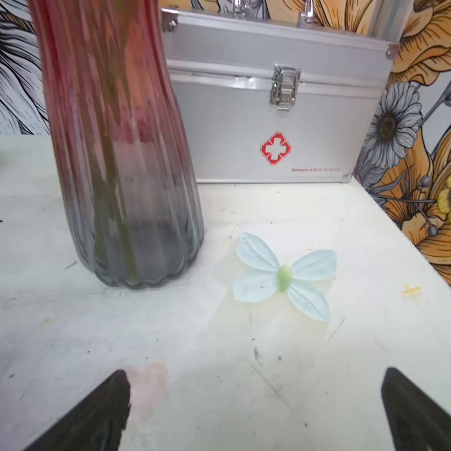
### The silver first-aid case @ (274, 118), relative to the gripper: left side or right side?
right

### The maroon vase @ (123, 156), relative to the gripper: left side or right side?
left

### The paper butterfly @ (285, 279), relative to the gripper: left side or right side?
right

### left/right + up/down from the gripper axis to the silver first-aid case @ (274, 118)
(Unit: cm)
2.1 centimetres right; 7.1 centimetres up

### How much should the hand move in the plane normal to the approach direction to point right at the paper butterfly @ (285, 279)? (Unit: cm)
2.7 centimetres right; 5.1 centimetres down

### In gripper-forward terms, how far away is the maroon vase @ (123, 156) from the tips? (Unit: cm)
9.3 centimetres

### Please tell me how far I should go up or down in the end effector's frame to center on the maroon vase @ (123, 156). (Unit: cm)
5.9 centimetres up

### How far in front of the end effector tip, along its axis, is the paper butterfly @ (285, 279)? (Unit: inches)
5.1 inches

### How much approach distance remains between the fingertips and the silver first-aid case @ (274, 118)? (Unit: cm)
26.3 centimetres

